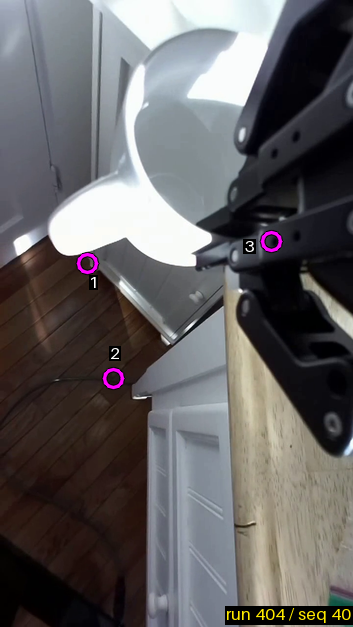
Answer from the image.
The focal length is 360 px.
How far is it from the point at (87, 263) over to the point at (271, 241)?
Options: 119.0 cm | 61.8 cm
119.0 cm

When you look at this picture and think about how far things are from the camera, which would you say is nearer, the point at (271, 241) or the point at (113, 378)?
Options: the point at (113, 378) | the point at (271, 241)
the point at (271, 241)

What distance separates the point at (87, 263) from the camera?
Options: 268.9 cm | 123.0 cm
123.0 cm

